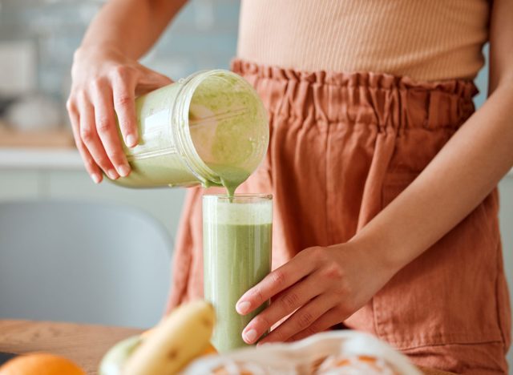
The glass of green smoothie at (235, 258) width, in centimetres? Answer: 6.3 cm
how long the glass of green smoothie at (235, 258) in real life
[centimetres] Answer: 15.0 cm
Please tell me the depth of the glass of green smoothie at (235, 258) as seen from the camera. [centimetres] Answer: 95.8 cm
